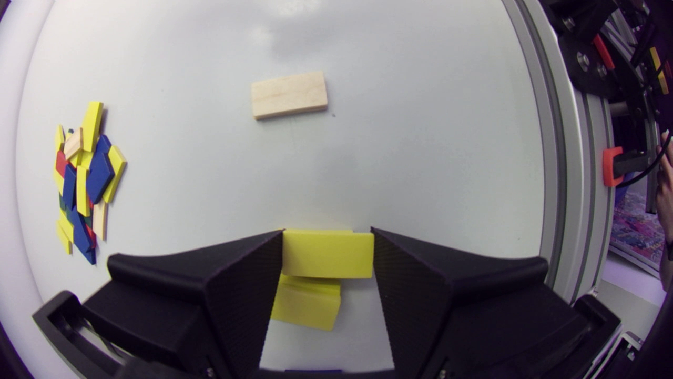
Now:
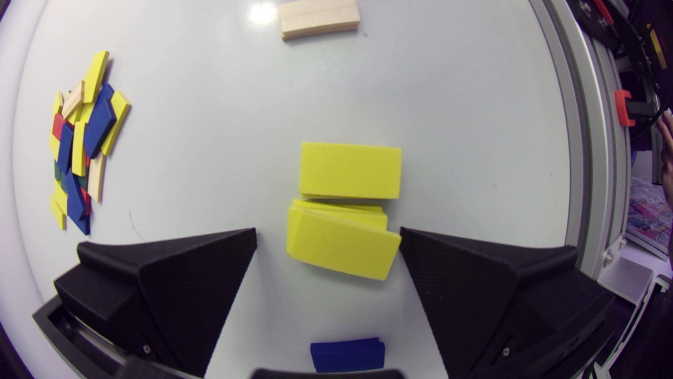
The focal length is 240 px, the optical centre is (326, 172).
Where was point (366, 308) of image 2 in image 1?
[328, 346]
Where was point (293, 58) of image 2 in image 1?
[265, 139]
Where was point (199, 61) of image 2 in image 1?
[183, 132]
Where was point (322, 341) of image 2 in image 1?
[294, 368]
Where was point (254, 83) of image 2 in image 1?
[231, 161]
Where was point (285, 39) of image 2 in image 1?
[257, 119]
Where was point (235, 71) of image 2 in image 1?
[215, 147]
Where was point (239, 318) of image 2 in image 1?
hidden
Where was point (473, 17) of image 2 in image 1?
[451, 83]
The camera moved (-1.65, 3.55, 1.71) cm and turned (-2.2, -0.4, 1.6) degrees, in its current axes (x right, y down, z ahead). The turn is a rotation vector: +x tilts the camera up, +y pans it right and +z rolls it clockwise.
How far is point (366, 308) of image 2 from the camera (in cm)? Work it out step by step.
Same point in image 1: (328, 346)
Lens distortion: too large to triangulate
Estimated depth ≈ 11.7 cm
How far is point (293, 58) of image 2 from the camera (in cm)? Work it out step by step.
Same point in image 1: (265, 139)
Lens distortion: too large to triangulate
Estimated depth ≈ 11.1 cm
